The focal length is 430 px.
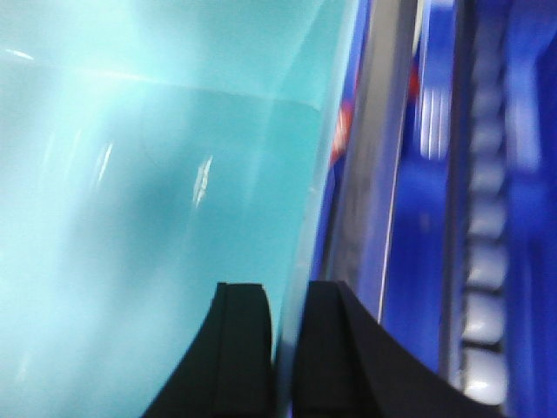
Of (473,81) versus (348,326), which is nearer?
(348,326)

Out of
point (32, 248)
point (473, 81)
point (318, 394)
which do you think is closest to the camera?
point (318, 394)

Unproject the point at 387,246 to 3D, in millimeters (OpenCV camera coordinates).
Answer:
(72, 35, 286)

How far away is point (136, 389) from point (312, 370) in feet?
0.582

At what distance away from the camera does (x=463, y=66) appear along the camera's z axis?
389mm

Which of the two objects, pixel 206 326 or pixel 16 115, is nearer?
pixel 206 326

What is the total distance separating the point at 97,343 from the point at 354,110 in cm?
22.6

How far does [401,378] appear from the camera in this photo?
0.074m

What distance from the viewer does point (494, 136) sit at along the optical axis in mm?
359

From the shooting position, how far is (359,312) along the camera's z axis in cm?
9.8

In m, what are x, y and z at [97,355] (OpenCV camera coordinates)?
(-0.096, 0.086, 0.231)

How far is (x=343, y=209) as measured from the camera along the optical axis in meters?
0.285

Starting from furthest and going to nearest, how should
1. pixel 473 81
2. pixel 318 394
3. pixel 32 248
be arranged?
pixel 473 81, pixel 32 248, pixel 318 394

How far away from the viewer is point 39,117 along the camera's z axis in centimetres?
24.7

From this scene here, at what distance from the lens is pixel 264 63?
0.248 m

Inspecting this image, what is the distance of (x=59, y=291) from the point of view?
0.770ft

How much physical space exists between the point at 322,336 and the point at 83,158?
0.195 m

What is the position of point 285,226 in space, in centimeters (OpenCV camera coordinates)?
(0.4, 1.9, 24.7)

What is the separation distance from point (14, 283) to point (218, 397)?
8.14 inches

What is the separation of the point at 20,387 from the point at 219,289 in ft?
0.602

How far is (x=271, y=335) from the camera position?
94mm

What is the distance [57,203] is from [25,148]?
0.037 m
